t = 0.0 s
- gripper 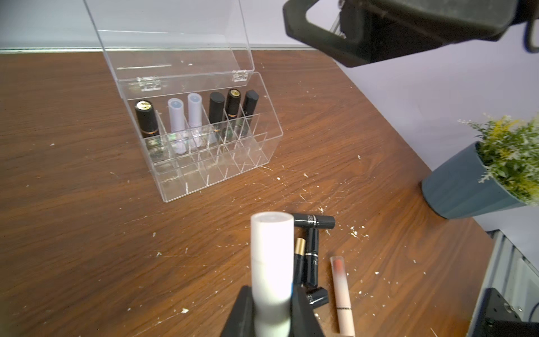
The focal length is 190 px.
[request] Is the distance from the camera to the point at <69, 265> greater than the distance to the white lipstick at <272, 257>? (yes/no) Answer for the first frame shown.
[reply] yes
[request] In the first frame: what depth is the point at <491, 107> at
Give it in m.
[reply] 0.424 m
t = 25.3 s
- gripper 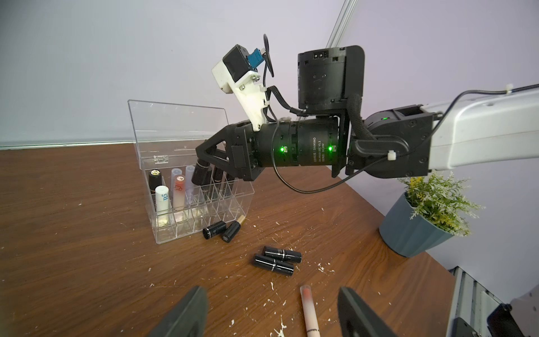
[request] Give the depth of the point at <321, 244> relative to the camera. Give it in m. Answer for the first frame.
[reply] 0.301 m
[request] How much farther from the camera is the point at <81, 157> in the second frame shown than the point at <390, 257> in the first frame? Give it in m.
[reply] 0.059 m
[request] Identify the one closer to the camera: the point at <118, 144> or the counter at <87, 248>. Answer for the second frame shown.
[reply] the counter at <87, 248>
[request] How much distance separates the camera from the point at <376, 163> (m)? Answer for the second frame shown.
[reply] 0.194 m
